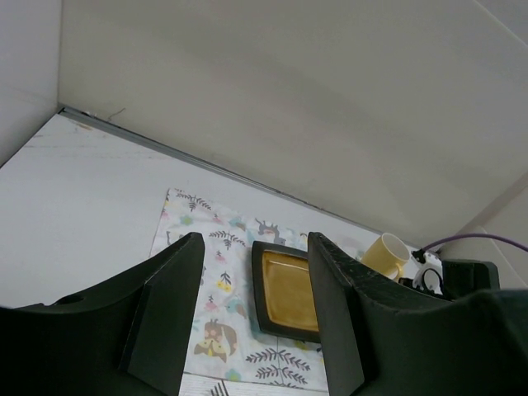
How much reach is still needed along the approach axis to get level with the cloth @ x=229, y=348, in mm? Return JSON.
Answer:
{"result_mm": 51}
How far is the cloth @ x=229, y=348 displaced sideways from the gripper fingers, in mm? Return JSON. Positive means right.
Answer:
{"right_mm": -48}
